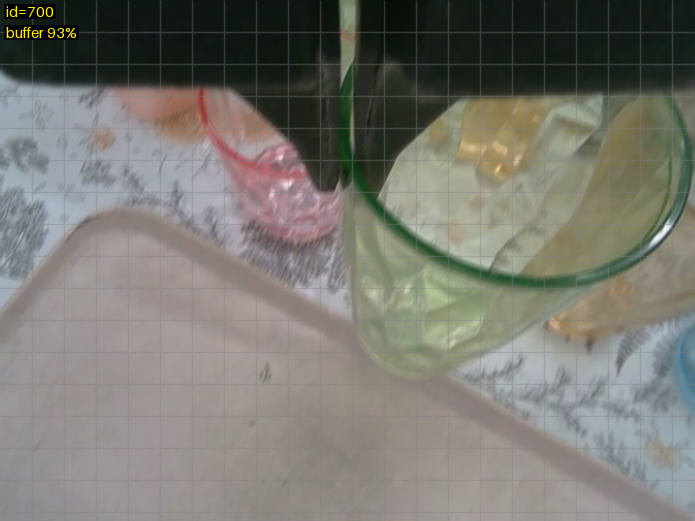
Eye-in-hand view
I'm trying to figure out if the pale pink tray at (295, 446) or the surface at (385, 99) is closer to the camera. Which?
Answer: The surface at (385, 99)
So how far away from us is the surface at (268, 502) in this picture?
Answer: 0.253 metres
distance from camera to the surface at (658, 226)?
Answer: 0.129 metres
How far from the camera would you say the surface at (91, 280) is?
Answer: 0.286 metres
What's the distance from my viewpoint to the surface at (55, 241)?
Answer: 0.297 metres
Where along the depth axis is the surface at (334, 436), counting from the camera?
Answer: 0.267 metres
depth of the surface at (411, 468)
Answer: 0.264 metres
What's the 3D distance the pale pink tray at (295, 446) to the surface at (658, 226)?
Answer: 0.193 metres
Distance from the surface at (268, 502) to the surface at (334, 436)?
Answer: 0.043 metres
